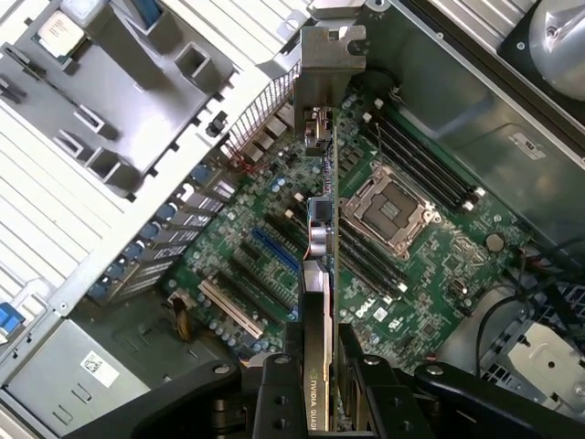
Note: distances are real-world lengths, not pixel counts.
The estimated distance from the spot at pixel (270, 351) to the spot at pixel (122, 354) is 17.4 centimetres.
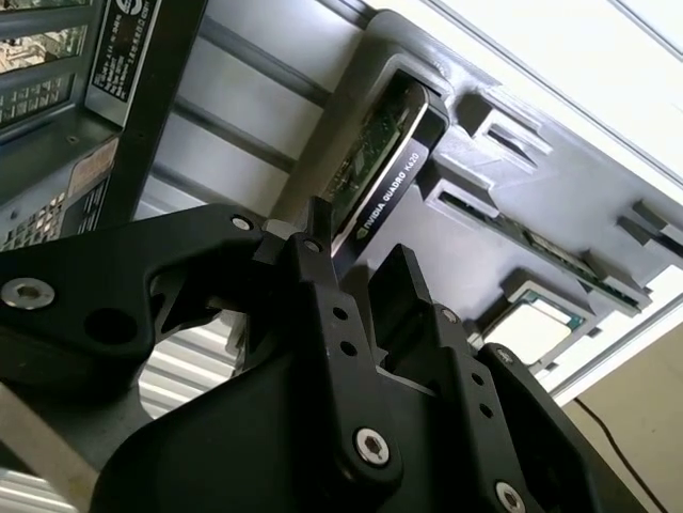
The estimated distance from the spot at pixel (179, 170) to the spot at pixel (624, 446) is 216.8 centimetres.
